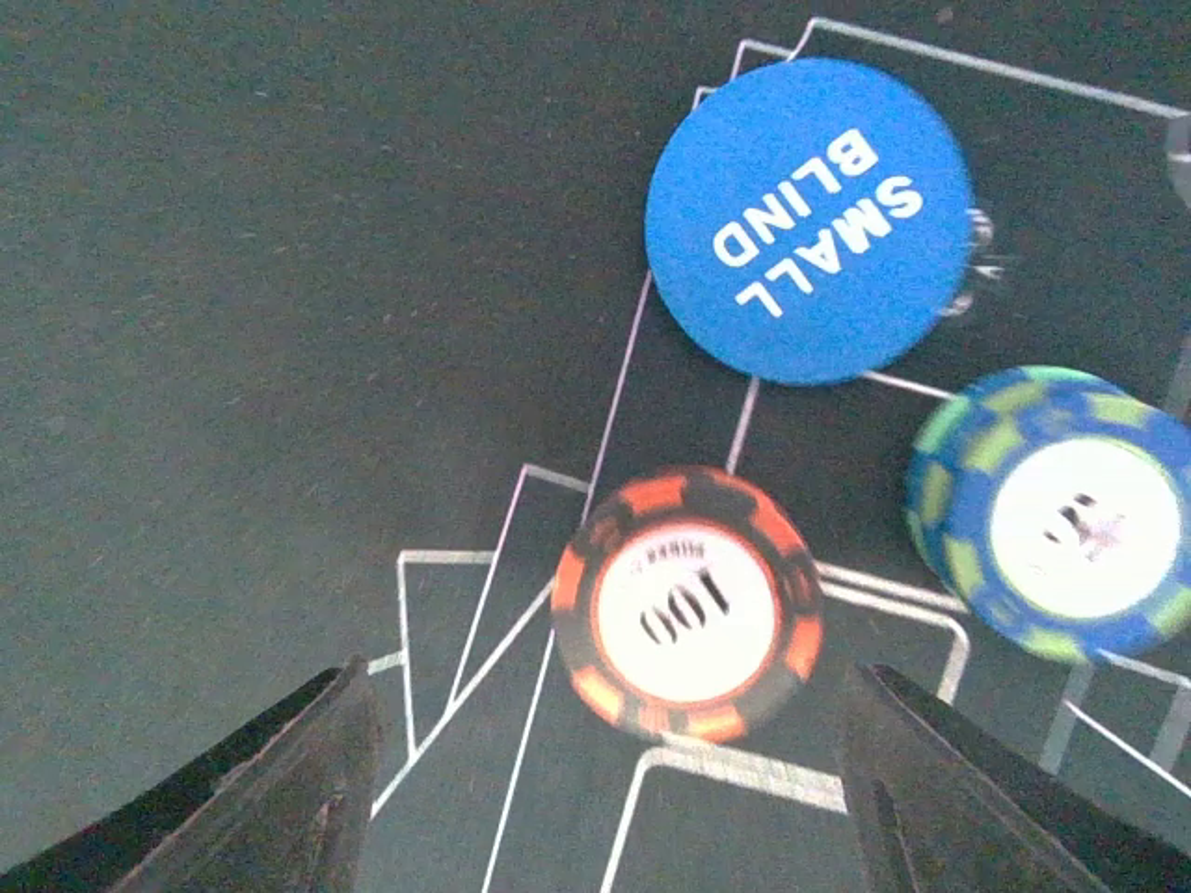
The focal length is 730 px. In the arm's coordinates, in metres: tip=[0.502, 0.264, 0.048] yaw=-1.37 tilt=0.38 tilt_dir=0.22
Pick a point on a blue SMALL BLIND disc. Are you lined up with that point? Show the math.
Blue SMALL BLIND disc: at (810, 222)
Spot straight below the gripper: (609, 663)
Gap right in the picture ≈ 0.031 m
Gap up in the picture ≈ 0.066 m
Picture right, in the arm's axes = (cos(yaw), sin(yaw)) = (cos(-1.37), sin(-1.37)) = (0.199, -0.980)
Picture up, in the arm's axes = (-sin(yaw), cos(yaw)) = (0.980, 0.199)
Move = gap right × picture right + gap up × picture up = 0.031 × (0.199, -0.980) + 0.066 × (0.980, 0.199) = (0.071, -0.017) m
Goal = tip + move = (0.502, 0.264) + (0.071, -0.017) = (0.573, 0.247) m
Distance to move = √(0.071² + (-0.017)²) = 0.073 m
Lined up (within 0.02 m)? 0.073 ≥ 0.02, so no
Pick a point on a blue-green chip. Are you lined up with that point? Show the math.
Blue-green chip: at (1052, 512)
Spot straight below the gripper: (609, 663)
Gap right in the picture ≈ 0.066 m
Gap up in the picture ≈ 0.022 m
Picture right, in the arm's axes = (cos(yaw), sin(yaw)) = (cos(-1.37), sin(-1.37)) = (0.199, -0.980)
Picture up, in the arm's axes = (-sin(yaw), cos(yaw)) = (0.980, 0.199)
Move = gap right × picture right + gap up × picture up = 0.066 × (0.199, -0.980) + 0.022 × (0.980, 0.199) = (0.035, -0.060) m
Goal = tip + move = (0.502, 0.264) + (0.035, -0.060) = (0.537, 0.204) m
Distance to move = √(0.035² + (-0.060)²) = 0.069 m
Lined up (within 0.02 m)? 0.069 ≥ 0.02, so no
